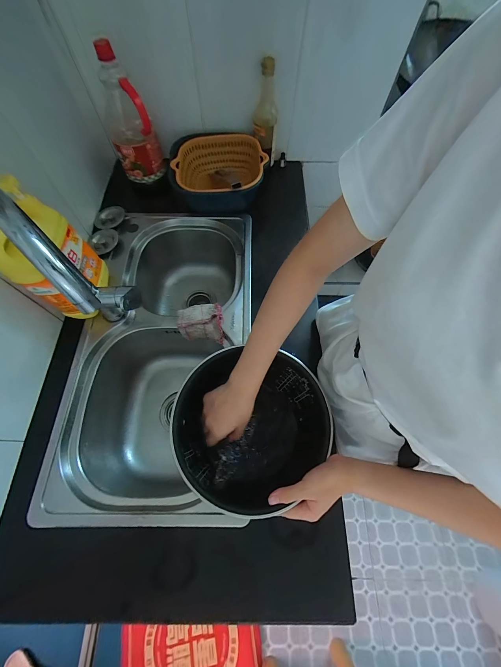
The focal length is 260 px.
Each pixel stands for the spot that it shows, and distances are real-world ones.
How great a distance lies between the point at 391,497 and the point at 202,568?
333mm

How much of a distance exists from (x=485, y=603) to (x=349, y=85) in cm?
184.4

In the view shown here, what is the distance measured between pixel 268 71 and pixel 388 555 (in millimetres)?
1621

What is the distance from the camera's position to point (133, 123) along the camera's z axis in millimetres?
584

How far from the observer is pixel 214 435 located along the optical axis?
0.401 metres

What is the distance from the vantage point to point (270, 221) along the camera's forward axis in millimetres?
869

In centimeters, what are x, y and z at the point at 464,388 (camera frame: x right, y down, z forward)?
(16.6, 4.2, 20.2)

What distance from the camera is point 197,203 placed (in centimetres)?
75.6

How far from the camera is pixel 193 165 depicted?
740 millimetres

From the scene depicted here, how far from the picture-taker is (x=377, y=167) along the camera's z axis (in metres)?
0.233

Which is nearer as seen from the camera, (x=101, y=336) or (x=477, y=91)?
(x=477, y=91)

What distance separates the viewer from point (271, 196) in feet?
2.718

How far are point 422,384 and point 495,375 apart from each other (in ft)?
0.182

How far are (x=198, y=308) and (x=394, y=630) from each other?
1357mm

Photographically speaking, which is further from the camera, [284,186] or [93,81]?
[284,186]

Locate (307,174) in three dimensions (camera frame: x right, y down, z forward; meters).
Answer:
(0.188, -0.525, 0.858)

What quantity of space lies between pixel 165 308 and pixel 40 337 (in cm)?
33.9

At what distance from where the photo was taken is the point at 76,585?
41.0 centimetres

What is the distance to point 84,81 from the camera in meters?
0.590

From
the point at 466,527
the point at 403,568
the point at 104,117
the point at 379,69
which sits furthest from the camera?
the point at 403,568

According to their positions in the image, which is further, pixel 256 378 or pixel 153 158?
pixel 153 158

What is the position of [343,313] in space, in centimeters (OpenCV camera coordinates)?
(17.0, -3.6, 47.6)

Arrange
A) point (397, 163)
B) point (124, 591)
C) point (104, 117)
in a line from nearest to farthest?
point (397, 163)
point (124, 591)
point (104, 117)
